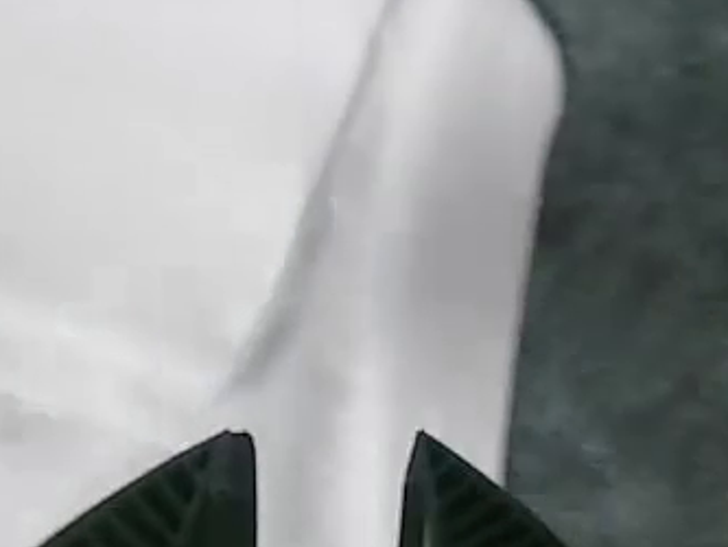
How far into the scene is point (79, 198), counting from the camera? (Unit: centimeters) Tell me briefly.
From the viewpoint of this photo, point (79, 198) is 16.6 cm away.
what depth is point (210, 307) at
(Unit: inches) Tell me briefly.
The camera is separated from point (210, 307) by 6.7 in.
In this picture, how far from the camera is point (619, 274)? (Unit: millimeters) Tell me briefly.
From the lens, point (619, 274) is about 173 mm away.
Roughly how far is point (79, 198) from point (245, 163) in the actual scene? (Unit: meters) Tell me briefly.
Point (79, 198) and point (245, 163) are 0.029 m apart.
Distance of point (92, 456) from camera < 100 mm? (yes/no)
No
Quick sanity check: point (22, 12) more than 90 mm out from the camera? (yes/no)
Yes
